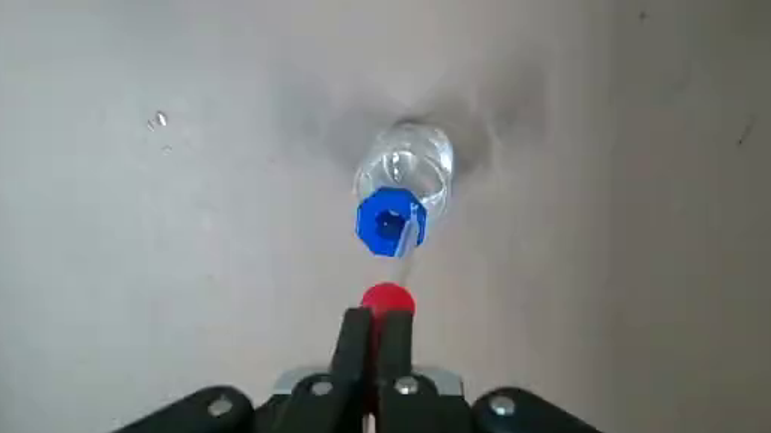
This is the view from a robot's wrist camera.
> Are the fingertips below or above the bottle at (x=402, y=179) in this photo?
below
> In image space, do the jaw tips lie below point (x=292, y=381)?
no
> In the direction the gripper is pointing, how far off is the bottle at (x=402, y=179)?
15.0 centimeters
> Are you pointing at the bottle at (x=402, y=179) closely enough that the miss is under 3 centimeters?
yes
